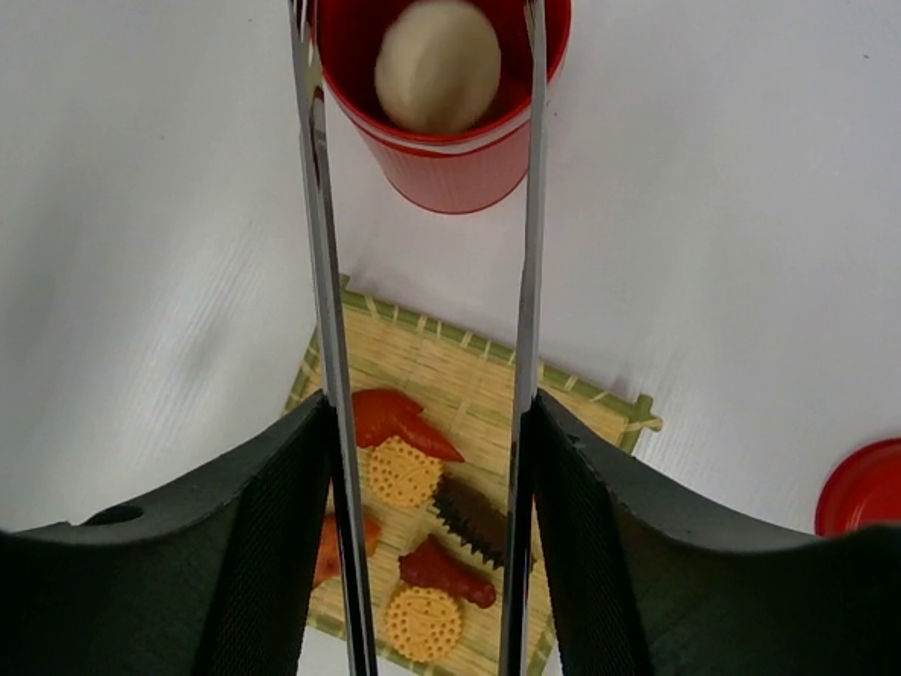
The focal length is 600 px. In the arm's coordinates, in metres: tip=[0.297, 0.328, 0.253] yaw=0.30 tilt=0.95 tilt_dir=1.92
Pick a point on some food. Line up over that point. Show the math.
Food: at (428, 565)
Going straight down, the gripper lands at: (458, 374)
Gap right in the picture ≈ -0.017 m
Gap up in the picture ≈ -0.116 m
Picture right, in the arm's axes = (cos(yaw), sin(yaw)) = (cos(0.30), sin(0.30)) = (0.955, 0.296)
Picture up, in the arm's axes = (-sin(yaw), cos(yaw)) = (-0.296, 0.955)
Move = gap right × picture right + gap up × picture up = -0.017 × (0.955, 0.296) + (-0.116) × (-0.296, 0.955) = (0.018, -0.116) m
Goal = tip + move = (0.297, 0.328) + (0.018, -0.116) = (0.315, 0.212) m
Length of the move = √(0.018² + (-0.116)²) = 0.117 m
Lined up already (within 0.02 m)? 0.117 ≥ 0.02, so no
